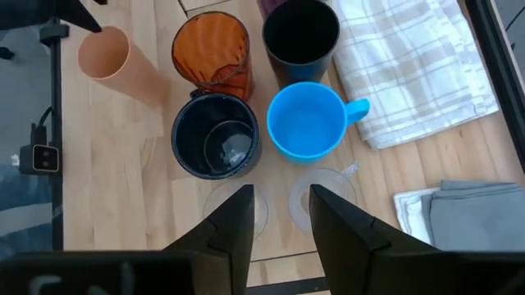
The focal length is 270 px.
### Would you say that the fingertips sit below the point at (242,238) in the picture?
Nope.

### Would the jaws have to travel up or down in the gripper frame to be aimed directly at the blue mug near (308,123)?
For pointing at the blue mug near (308,123), the required vertical shift in the end effector's frame is down.

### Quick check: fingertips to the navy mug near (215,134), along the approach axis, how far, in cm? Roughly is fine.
Estimated 28 cm.

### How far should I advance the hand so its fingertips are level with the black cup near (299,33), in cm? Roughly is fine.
Around 24 cm forward.

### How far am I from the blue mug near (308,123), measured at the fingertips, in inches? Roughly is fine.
11 in away.

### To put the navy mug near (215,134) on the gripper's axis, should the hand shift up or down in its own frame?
In gripper coordinates, pointing straight at the navy mug near (215,134) requires the gripper to move down.

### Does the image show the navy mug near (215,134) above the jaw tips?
Yep.

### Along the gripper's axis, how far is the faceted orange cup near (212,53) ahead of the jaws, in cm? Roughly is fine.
The faceted orange cup near (212,53): 27 cm.

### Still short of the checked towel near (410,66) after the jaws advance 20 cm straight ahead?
Yep

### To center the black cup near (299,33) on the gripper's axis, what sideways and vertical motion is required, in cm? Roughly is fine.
It's 4 cm right and 7 cm up in the gripper's frame.

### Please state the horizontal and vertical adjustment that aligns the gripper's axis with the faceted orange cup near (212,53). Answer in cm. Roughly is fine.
It's 7 cm left and 5 cm up.

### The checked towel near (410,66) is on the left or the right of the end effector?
right

